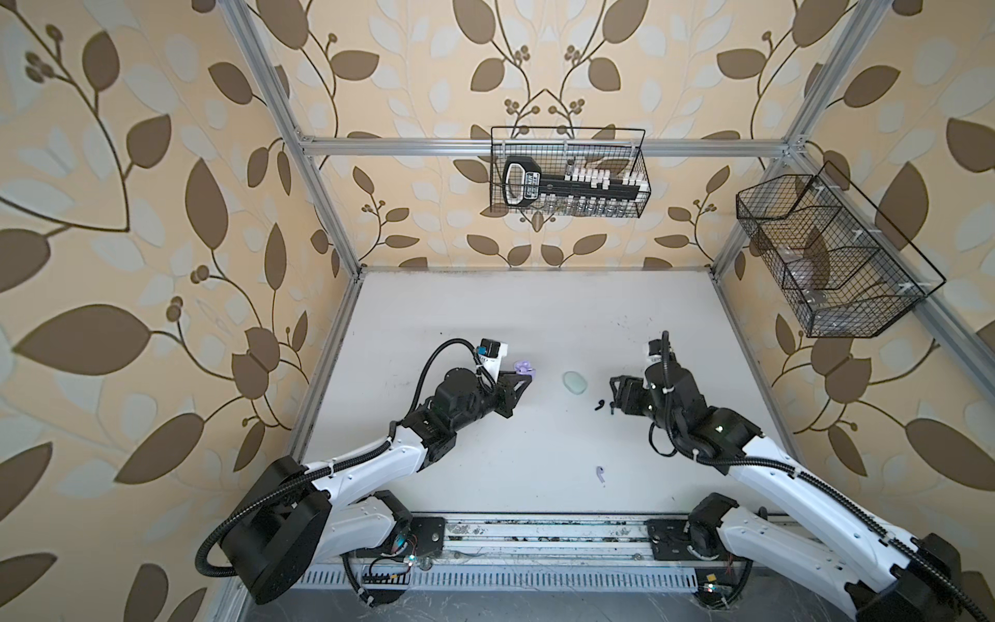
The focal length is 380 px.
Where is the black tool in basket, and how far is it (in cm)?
(524, 182), 84.7 cm
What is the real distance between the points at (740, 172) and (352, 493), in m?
1.119
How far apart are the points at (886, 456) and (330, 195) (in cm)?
138.3
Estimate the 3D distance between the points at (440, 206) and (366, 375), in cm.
50.4
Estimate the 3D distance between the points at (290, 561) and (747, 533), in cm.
63.9
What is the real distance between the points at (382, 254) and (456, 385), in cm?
73.7
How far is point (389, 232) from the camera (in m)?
1.156
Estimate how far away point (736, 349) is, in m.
1.043
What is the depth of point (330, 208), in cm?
107.5
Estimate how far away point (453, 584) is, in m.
0.709
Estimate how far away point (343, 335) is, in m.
1.089
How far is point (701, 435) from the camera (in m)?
0.552
